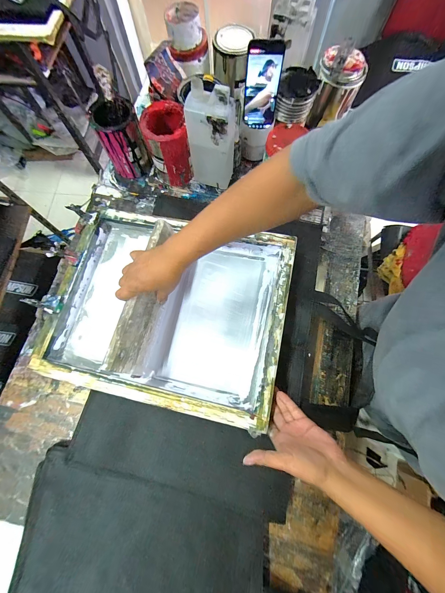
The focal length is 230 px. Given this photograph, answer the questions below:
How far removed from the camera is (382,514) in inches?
11.33

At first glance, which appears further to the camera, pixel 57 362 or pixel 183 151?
pixel 183 151

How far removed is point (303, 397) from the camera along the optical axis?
1.631 feet

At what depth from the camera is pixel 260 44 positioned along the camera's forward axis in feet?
1.491

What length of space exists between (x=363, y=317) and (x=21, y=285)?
1791 millimetres

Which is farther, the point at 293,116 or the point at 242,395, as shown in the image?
the point at 293,116

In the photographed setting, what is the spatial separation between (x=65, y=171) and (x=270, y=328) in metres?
2.117

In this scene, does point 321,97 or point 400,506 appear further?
point 321,97

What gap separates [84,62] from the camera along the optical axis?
135.7 centimetres

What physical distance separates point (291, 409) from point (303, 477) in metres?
0.109

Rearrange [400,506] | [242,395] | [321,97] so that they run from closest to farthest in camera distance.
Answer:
[400,506]
[242,395]
[321,97]

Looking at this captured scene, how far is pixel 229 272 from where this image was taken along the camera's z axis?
54.5 cm

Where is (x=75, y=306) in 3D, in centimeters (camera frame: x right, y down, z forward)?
(-35.1, 2.5, 54.1)

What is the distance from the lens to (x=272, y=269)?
540 mm

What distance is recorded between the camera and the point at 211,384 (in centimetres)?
48.0

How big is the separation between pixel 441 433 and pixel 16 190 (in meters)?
2.326

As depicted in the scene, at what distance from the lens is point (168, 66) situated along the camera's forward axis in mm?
526

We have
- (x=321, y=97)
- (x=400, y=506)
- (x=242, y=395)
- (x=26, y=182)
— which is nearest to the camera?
(x=400, y=506)

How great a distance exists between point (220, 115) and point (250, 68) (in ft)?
0.527

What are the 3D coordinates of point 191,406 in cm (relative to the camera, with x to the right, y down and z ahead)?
(-5.9, 20.9, 43.2)

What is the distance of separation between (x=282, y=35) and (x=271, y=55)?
157mm

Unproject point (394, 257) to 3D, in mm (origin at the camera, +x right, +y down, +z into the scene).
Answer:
(593, -136, 780)

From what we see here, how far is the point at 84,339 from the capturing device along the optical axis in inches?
20.71
